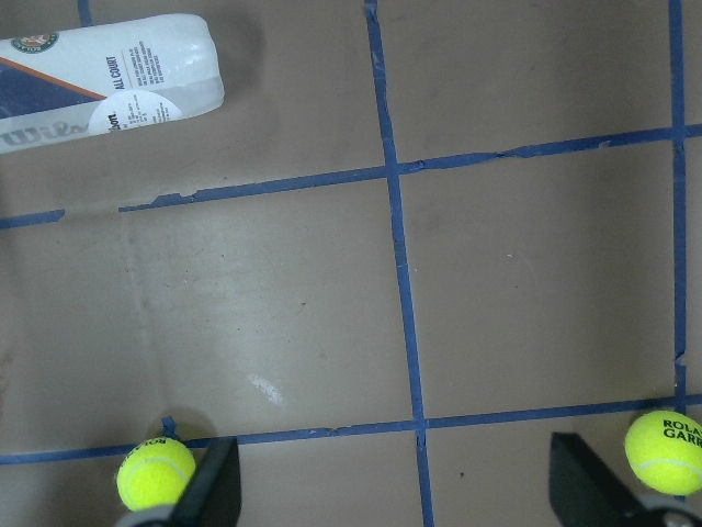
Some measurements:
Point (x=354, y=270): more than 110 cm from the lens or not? No
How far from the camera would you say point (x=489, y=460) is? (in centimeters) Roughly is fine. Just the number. 49
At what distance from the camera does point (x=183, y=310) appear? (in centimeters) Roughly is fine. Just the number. 48
